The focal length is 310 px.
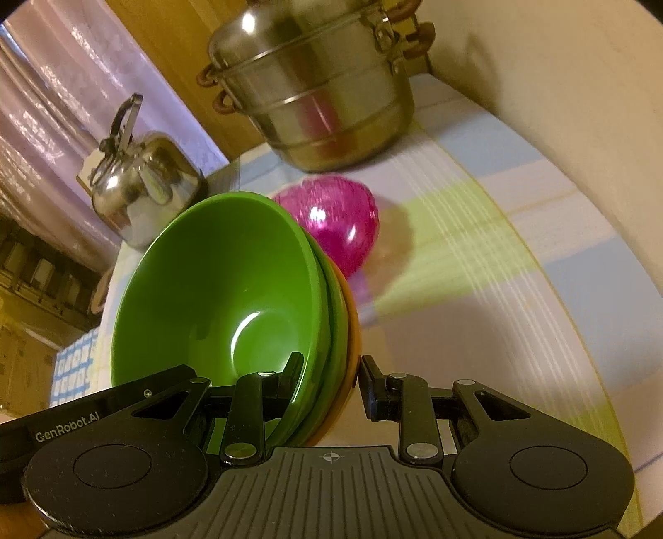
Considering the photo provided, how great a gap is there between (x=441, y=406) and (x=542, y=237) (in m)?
0.286

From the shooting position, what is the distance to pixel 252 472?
51 mm

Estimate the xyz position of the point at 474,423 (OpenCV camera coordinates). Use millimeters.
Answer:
(36, 34, 66)

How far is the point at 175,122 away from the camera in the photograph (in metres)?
1.267

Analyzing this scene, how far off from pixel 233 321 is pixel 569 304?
0.963ft

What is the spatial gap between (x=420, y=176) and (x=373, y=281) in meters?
0.171

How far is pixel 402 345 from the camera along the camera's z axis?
11.29 inches

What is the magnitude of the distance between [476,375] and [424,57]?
653 mm

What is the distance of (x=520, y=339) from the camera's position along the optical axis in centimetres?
23.9

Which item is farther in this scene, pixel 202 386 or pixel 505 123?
pixel 505 123

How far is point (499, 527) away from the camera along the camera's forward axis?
1.34 inches

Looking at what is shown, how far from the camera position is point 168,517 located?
35mm

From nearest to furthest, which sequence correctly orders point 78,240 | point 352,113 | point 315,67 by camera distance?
1. point 315,67
2. point 352,113
3. point 78,240

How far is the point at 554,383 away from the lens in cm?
20.5

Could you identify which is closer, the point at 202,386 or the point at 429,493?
the point at 429,493

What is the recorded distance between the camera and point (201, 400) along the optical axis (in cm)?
7.9

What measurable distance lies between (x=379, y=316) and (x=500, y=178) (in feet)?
0.784

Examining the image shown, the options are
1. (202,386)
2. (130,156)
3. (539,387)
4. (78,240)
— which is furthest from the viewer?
(78,240)

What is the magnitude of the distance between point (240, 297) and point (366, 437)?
0.550 ft

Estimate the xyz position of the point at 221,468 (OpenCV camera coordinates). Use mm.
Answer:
(-22, 37, 53)

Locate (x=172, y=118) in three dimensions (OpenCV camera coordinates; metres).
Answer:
(-0.791, -0.853, 1.249)

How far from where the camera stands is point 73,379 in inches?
40.50

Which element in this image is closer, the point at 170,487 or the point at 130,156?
the point at 170,487
